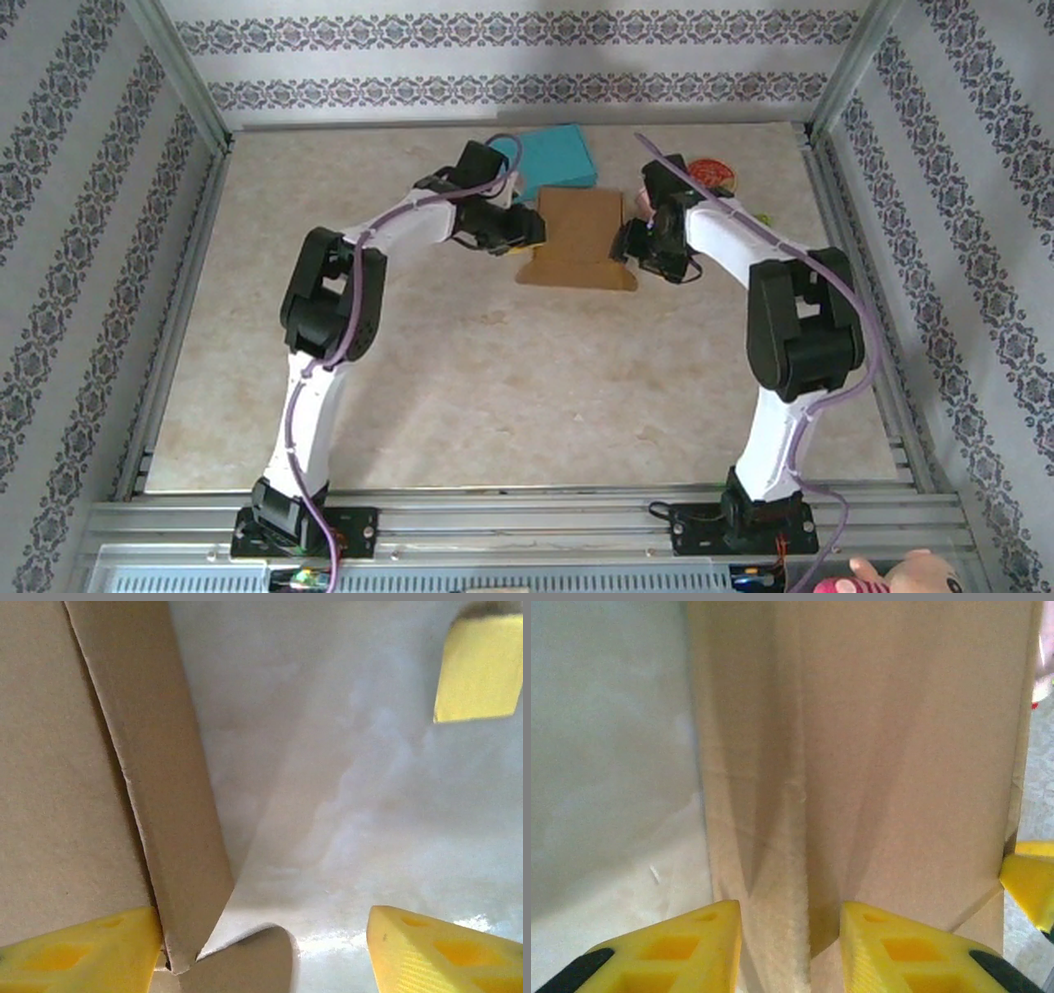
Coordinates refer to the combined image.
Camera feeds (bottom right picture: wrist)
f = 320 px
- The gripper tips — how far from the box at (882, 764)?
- 5.9 centimetres
